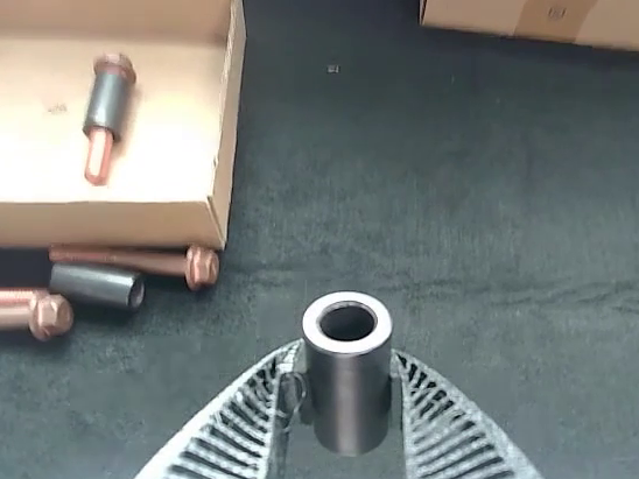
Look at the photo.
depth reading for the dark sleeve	0.111 m.
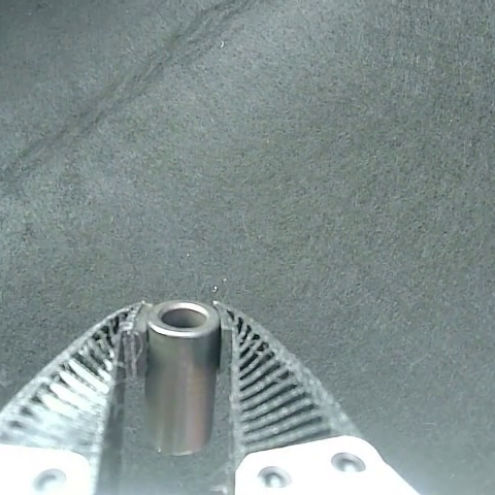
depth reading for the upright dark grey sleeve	0.121 m.
